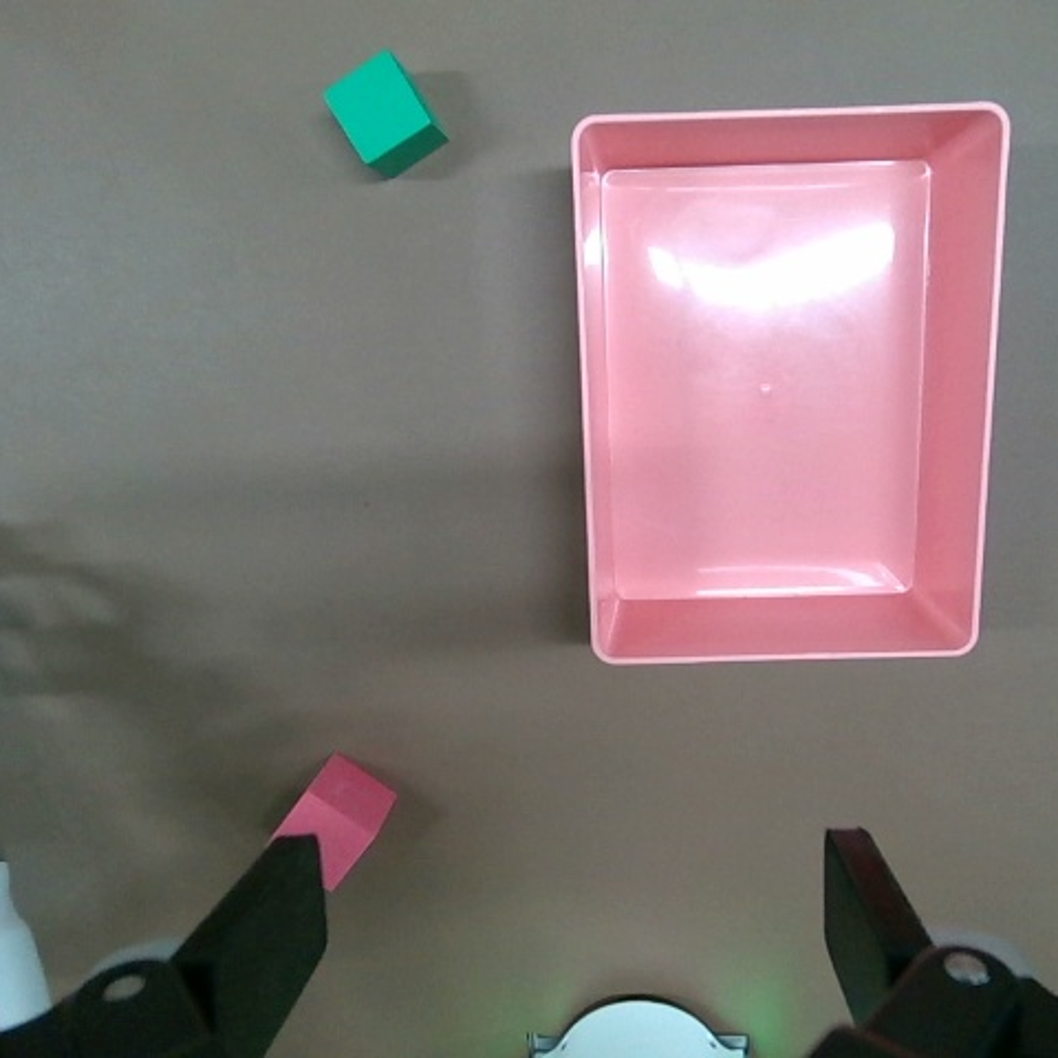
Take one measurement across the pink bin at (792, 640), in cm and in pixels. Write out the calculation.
Physical size: about 32.4 cm
Edges: (789, 111), (804, 658)
Size in the image = sqrt((804 - 789)^2 + (658 - 111)^2) = 547 px
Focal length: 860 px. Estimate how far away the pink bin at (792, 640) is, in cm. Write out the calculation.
Distance from the camera = focal length * physical size / size in the image = 860 * 32.4 / 547 = 50.9 cm
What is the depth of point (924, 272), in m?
0.572
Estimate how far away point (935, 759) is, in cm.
65.8
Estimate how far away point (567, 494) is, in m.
0.614
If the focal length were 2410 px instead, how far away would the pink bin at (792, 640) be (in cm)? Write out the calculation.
Distance from the camera = focal length * physical size / size in the image = 2410 * 32.4 / 547 = 142.7 cm
